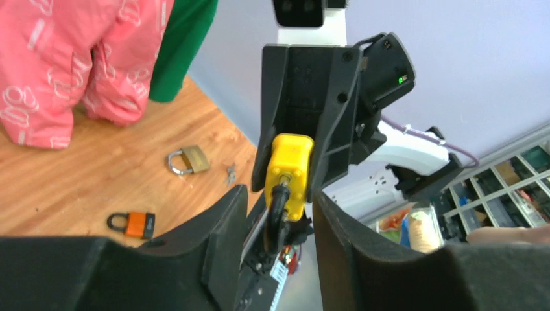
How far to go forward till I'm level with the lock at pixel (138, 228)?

approximately 12 cm

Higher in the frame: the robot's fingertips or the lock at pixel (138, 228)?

the robot's fingertips

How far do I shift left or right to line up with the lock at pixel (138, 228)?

24 cm to the left

